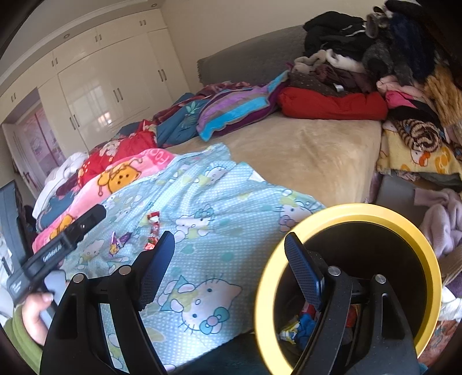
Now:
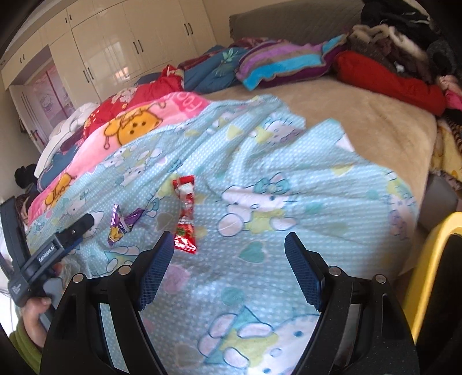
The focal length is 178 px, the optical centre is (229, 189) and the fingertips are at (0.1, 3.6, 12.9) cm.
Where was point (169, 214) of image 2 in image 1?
[146, 235]
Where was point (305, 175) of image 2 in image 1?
[222, 203]
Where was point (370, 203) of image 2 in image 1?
[262, 213]
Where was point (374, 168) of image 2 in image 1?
[270, 189]
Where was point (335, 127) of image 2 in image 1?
[245, 167]
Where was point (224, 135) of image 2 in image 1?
[180, 183]
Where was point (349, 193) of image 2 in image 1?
[248, 209]
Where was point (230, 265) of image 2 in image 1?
[176, 256]
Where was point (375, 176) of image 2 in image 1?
[271, 195]
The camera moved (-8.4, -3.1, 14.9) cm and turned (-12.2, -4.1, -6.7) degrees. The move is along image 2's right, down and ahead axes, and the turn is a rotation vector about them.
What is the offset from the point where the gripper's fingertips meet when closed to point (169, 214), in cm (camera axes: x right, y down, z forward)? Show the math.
Match in image 1: (146, 235)
Lens distortion: too large to triangulate
Estimated depth ≈ 23.6 cm
Right of the camera ≈ -8.3 cm
Down from the camera ≈ 3.5 cm
From the fingertips = (right, down, depth) - fingertips = (-8.3, 3.5, 23.6) - (0.1, 3.6, 12.9) = (-8.4, -0.1, 10.7) cm
Between the fingers? no
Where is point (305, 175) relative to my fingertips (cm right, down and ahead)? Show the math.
Match in image 1: (222, 203)
Lens distortion: too large to triangulate
Estimated depth ≈ 21.0 cm
Right of the camera ≈ 9.7 cm
Down from the camera ≈ -1.8 cm
From the fingertips = (right, down, depth) - fingertips = (9.7, -1.8, 21.0) - (0.1, 3.6, 12.9) = (9.6, -5.4, 8.1) cm
Between the fingers? no
